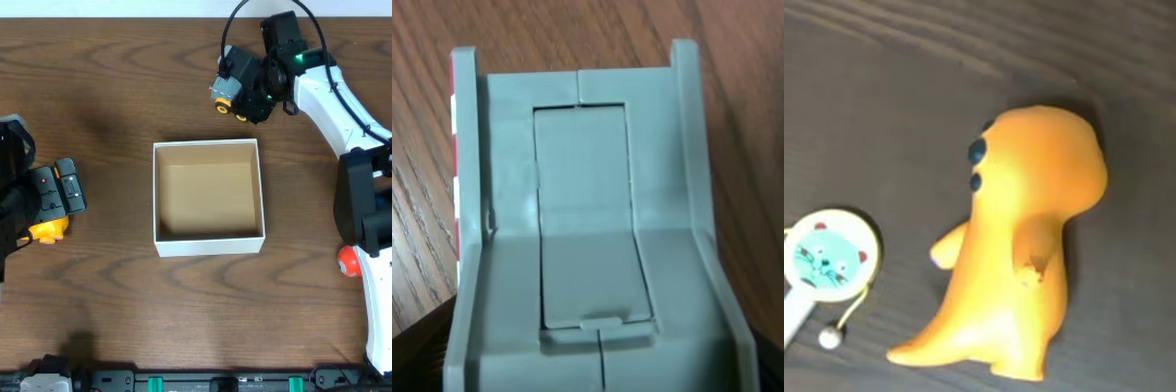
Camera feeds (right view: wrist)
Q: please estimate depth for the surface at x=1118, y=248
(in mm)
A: About 348 millimeters
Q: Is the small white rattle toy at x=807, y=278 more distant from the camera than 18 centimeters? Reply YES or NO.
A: YES
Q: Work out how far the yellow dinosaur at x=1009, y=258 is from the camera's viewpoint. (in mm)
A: About 293 millimeters
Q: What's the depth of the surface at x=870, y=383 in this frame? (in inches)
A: About 14.0 inches
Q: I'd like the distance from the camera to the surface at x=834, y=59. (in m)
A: About 0.395 meters
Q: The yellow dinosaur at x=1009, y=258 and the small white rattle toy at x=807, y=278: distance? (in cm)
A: About 12.6 centimeters
